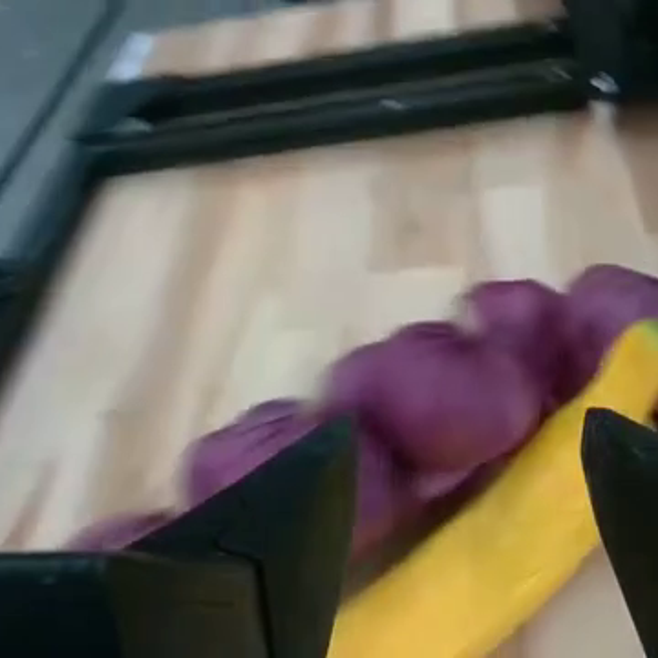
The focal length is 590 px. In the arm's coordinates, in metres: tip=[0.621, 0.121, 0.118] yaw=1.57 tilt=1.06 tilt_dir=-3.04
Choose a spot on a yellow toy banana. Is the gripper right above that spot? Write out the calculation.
Yellow toy banana: at (520, 512)
Going straight down, the gripper lands at: (503, 580)
Error right in the picture ≈ 0.007 m
Error up in the picture ≈ 0.016 m
Picture right, in the arm's axes = (cos(yaw), sin(yaw)) = (cos(1.57), sin(1.57)) = (0.001, 1.000)
Picture up, in the arm's axes = (-sin(yaw), cos(yaw)) = (-1.000, 0.001)
Move = error right * picture right + error up * picture up = 0.007 * (0.001, 1.000) + 0.016 * (-1.000, 0.001) = (-0.016, 0.007) m
Target = tip + move = (0.621, 0.121) + (-0.016, 0.007) = (0.605, 0.128) m
Distance to move = sqrt((-0.016)^2 + 0.007^2) = 0.017 m
Lined up (within 0.02 m)? 0.017 < 0.02, so yes
